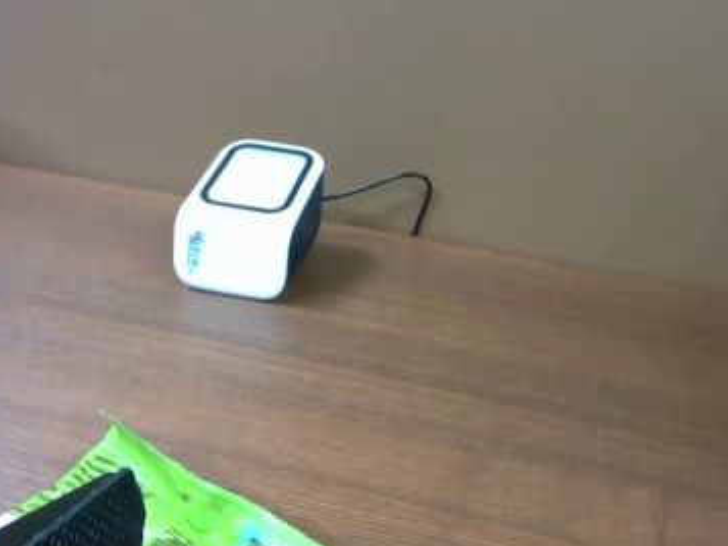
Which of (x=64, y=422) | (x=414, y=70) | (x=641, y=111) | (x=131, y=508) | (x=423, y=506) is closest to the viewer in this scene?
(x=131, y=508)

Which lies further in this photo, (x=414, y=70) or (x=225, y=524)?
(x=414, y=70)

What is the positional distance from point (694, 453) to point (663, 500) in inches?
1.97

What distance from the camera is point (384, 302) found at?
52.6 centimetres

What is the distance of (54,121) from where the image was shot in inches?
28.24

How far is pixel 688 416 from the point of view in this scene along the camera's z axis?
0.407 meters

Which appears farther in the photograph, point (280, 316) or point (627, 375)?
point (280, 316)

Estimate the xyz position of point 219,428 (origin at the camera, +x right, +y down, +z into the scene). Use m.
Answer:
(-0.079, 0.087, 0.387)

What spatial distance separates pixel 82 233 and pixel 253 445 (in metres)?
0.321

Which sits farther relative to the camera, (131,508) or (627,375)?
(627,375)

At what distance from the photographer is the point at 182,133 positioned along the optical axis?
0.678 m

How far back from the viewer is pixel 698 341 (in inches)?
19.35

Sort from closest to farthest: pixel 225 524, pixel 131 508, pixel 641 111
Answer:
pixel 131 508
pixel 225 524
pixel 641 111

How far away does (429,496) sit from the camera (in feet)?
1.129

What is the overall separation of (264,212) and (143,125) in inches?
9.83

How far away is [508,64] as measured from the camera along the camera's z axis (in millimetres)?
552

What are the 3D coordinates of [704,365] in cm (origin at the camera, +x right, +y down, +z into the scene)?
(25.4, 7.0, 46.2)

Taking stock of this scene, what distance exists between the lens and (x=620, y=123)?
0.543 meters

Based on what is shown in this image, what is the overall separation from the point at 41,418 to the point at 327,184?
342mm

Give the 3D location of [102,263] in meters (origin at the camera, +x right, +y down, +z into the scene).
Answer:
(-0.203, -0.008, 0.559)

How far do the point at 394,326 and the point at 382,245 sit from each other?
0.145 meters

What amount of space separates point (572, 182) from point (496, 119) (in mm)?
89

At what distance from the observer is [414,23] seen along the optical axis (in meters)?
0.562
